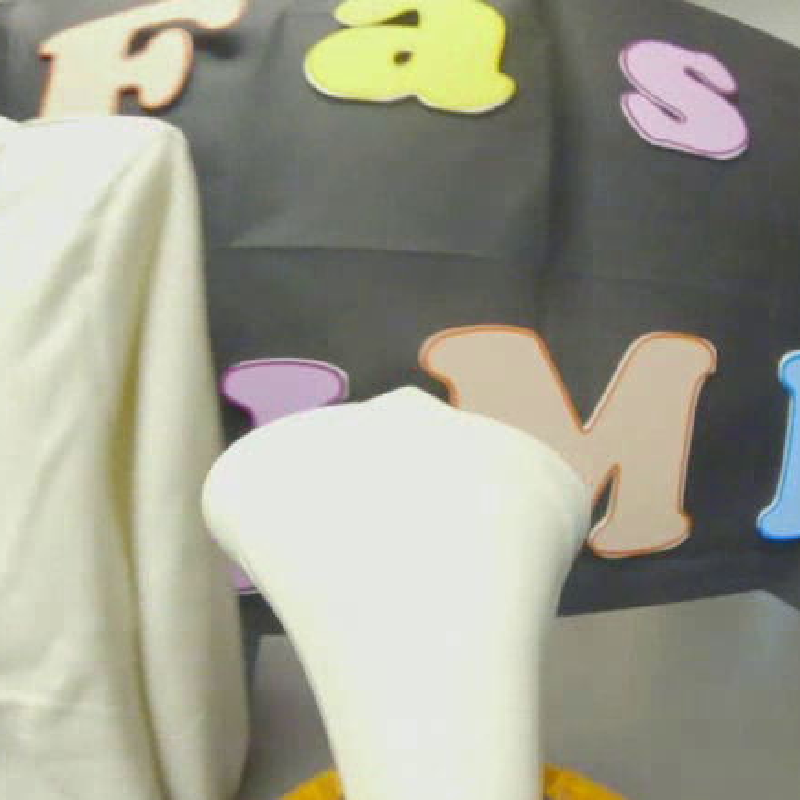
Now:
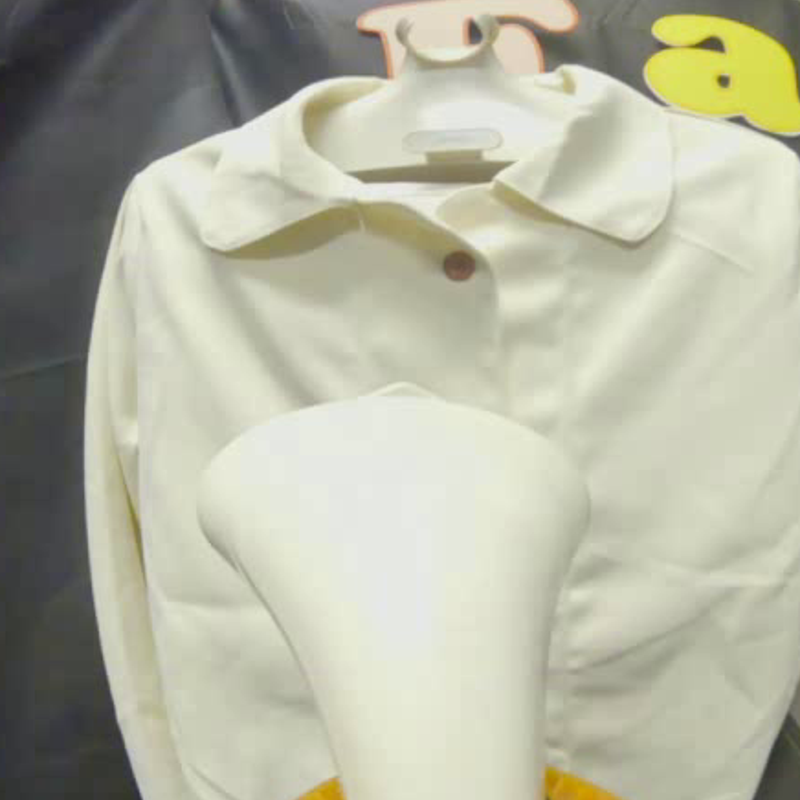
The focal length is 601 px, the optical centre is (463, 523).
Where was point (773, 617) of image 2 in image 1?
[65, 754]
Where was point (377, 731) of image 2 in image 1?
moved
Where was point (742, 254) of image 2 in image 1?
out of view
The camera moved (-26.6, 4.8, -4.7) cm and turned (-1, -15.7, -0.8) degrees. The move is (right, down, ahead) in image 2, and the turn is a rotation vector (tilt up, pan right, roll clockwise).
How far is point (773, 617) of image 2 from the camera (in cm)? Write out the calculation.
Match in image 1: (65, 754)
Lens distortion: too large to triangulate
Estimated depth ≈ 27.6 cm
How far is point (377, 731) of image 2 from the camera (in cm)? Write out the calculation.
Match in image 1: it moved, so can't triangulate
Estimated depth ≈ 10.5 cm
